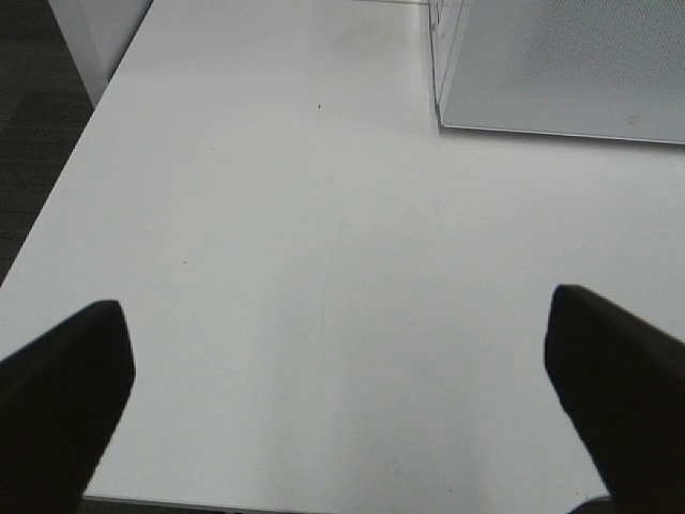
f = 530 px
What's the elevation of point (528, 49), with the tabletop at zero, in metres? around 0.114 m
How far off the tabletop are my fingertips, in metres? around 0.265 m
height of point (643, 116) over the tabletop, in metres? around 0.049 m
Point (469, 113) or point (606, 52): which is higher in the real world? point (606, 52)
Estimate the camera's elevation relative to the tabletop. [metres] around 0.380 m
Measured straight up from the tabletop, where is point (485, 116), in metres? around 0.035 m
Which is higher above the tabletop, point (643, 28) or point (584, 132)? point (643, 28)
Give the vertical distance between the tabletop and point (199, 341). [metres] around 0.000 m
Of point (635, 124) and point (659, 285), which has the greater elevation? point (635, 124)
